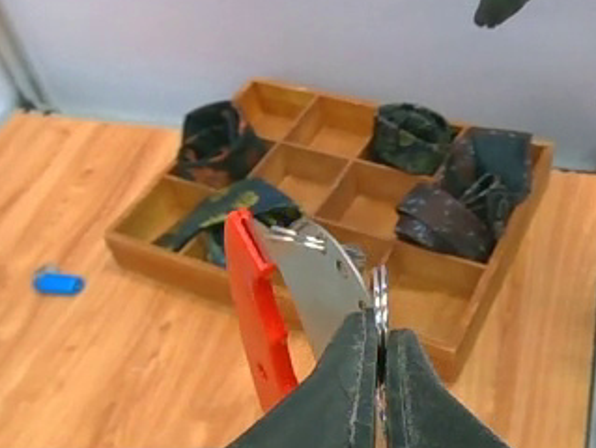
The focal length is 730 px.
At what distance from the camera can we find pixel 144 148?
85.7 cm

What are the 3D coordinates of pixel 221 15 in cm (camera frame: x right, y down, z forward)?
(-8.1, -22.4, 80.8)

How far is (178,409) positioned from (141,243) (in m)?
0.159

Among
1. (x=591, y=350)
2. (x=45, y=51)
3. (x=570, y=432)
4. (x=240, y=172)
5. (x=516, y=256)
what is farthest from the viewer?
(x=45, y=51)

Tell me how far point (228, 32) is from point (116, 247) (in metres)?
0.279

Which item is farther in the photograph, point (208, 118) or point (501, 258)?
point (208, 118)

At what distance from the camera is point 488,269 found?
23.19 inches

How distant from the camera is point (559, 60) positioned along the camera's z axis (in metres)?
0.703

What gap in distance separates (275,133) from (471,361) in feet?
1.168

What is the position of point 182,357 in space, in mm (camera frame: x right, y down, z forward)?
(-98, 115, 640)

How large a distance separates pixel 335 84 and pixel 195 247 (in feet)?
0.881

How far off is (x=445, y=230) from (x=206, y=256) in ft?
0.709

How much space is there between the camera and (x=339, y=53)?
78.9 centimetres

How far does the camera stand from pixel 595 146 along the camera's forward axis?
761 millimetres

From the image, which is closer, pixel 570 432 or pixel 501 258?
pixel 570 432

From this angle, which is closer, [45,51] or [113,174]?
[113,174]

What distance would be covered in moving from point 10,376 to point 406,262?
0.357 meters

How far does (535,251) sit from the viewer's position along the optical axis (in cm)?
65.9

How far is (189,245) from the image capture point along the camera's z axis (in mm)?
670

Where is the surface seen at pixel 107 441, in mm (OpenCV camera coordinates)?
(-150, 173, 595)

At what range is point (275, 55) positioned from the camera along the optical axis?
82.0 centimetres

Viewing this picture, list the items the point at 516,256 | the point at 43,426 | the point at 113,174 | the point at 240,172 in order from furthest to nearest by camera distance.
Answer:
the point at 113,174 > the point at 240,172 > the point at 516,256 > the point at 43,426

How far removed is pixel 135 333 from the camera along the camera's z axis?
66.7 centimetres
